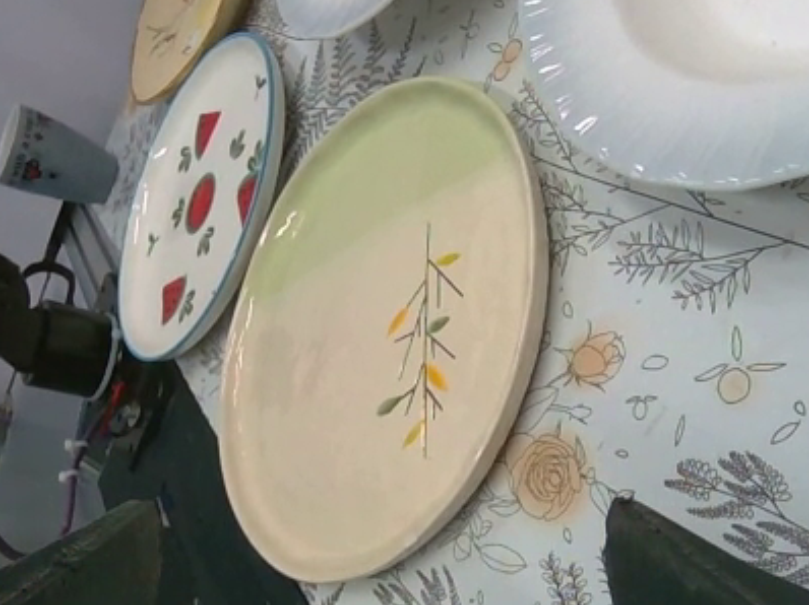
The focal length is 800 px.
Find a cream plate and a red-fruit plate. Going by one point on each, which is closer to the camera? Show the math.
Cream plate: at (385, 329), depth ≈ 31.9 cm
Red-fruit plate: at (206, 191), depth ≈ 49.9 cm
Comparison: 31.9 < 49.9
Closer to the camera: cream plate
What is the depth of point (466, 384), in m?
0.275
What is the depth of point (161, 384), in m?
0.508
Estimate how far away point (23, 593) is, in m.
0.096
